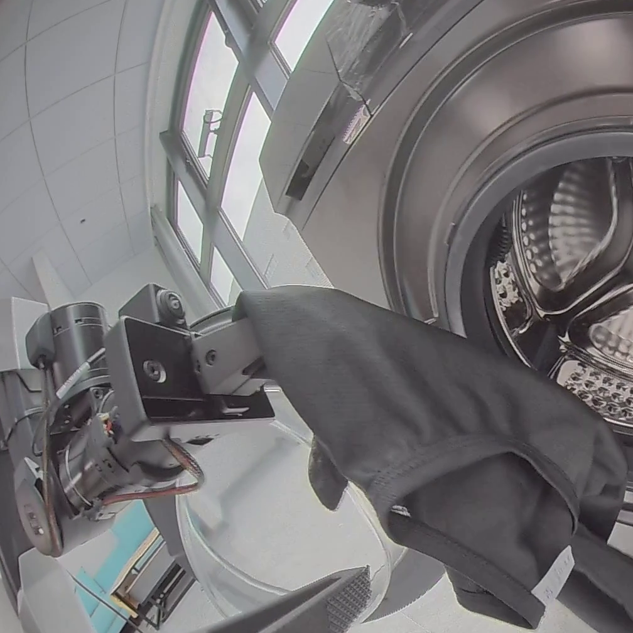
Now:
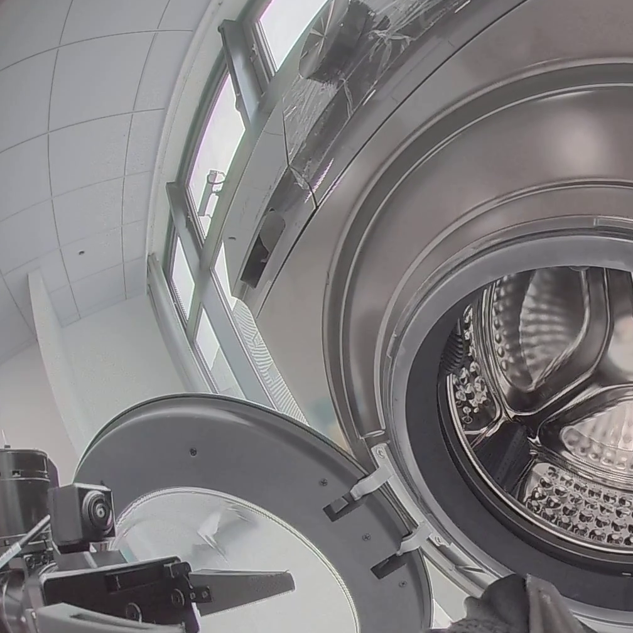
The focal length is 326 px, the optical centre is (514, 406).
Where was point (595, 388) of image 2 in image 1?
[622, 285]
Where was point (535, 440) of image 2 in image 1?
[565, 338]
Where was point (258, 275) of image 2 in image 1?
[303, 188]
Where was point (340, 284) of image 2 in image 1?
[395, 185]
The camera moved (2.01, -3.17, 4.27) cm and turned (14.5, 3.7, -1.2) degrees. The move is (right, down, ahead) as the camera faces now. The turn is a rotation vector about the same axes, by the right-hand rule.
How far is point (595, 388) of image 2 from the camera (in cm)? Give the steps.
Match in image 1: (622, 285)
Lens distortion: too large to triangulate
Depth ≈ 49.9 cm
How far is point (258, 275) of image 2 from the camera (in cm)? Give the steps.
Match in image 1: (303, 188)
Lens distortion: too large to triangulate
Depth ≈ 26.6 cm
